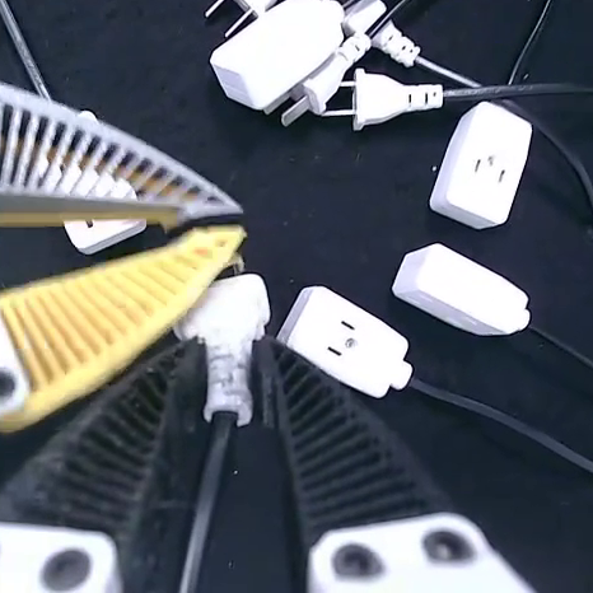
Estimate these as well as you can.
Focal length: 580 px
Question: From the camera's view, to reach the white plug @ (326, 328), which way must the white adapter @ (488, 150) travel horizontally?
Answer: left

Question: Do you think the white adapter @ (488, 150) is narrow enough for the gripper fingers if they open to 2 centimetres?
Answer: No.

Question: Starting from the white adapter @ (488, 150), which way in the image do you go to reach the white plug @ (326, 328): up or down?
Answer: down

